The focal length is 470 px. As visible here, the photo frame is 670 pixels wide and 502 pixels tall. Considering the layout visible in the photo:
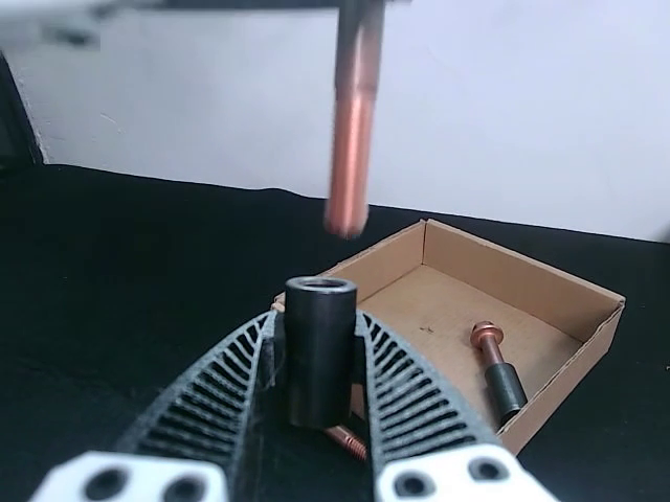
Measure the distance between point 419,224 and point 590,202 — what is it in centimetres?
16.0

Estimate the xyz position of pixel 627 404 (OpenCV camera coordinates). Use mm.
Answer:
(171, 92, 275)

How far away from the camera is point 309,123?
513 mm

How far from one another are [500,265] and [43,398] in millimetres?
342

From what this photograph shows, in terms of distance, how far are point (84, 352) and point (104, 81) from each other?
1.269 feet

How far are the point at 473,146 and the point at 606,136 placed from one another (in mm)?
108

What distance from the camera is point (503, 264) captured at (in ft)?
1.176

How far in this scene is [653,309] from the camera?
34.8 cm

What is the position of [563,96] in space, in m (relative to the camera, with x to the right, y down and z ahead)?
(0.193, -0.123, 0.397)

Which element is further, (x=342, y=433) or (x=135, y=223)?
(x=135, y=223)

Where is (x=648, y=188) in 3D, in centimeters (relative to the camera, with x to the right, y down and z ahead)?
(26.8, -4.7, 40.2)

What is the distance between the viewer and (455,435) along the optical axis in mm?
86

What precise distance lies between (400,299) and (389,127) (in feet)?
0.613

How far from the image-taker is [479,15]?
1.284ft

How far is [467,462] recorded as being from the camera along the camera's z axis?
3.04 inches

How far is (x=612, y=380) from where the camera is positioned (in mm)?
292

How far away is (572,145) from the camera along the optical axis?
0.411 meters

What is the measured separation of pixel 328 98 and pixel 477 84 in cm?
15.1

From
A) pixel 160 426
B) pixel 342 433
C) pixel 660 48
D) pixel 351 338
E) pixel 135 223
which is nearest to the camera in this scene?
pixel 160 426

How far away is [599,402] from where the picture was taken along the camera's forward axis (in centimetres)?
27.8

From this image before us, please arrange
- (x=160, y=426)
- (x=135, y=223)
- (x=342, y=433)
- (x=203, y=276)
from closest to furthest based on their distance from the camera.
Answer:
(x=160, y=426)
(x=342, y=433)
(x=203, y=276)
(x=135, y=223)

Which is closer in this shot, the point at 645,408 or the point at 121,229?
the point at 645,408

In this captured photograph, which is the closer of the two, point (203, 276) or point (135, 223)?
point (203, 276)
